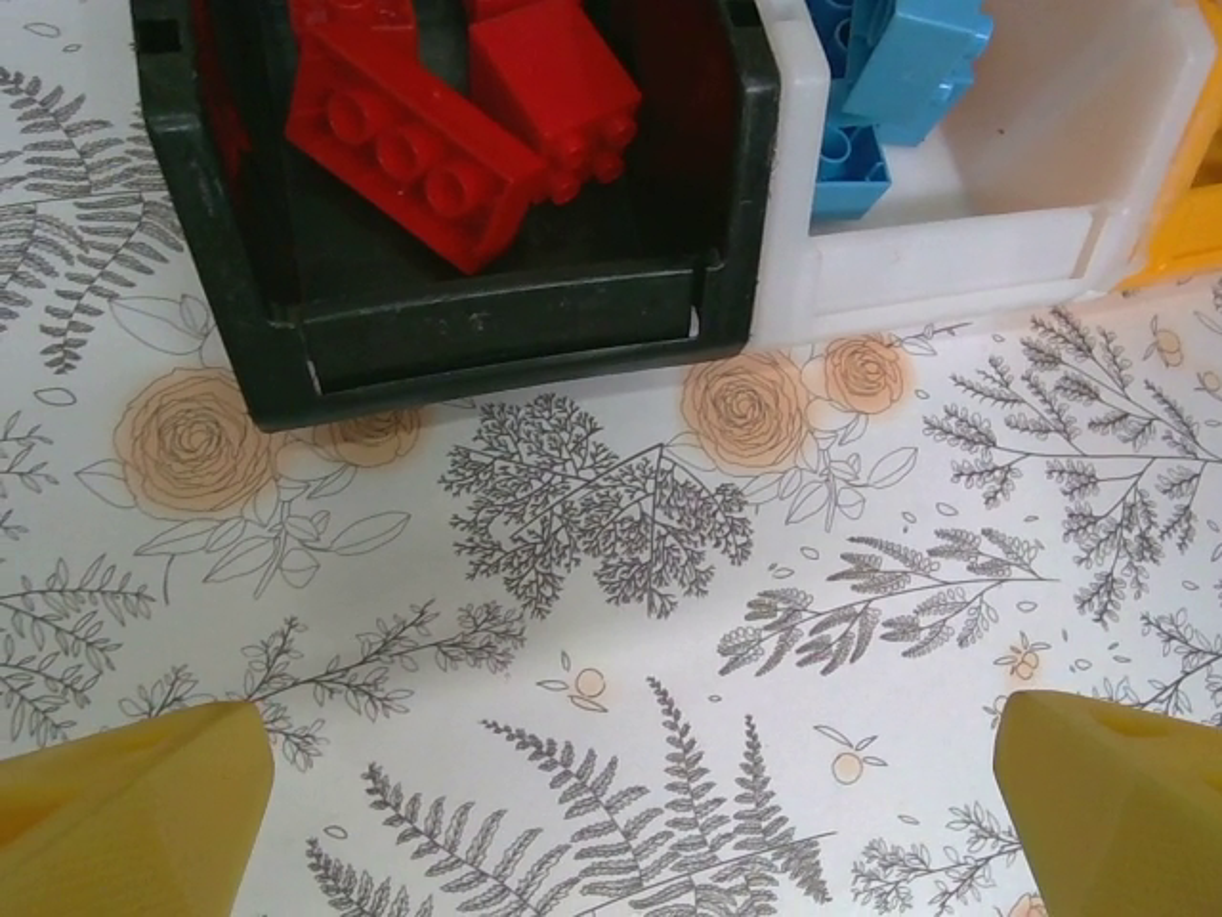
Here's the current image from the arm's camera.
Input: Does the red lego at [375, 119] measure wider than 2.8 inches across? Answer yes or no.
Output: no
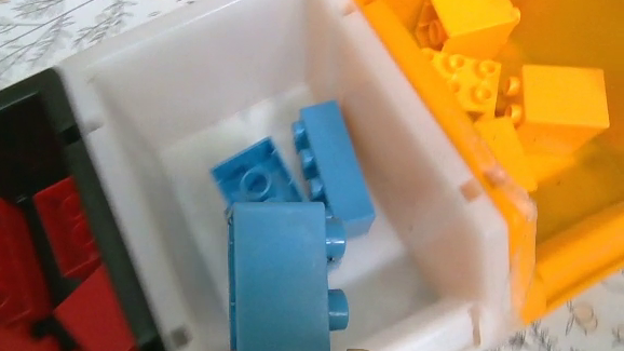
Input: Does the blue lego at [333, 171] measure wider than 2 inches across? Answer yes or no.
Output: no
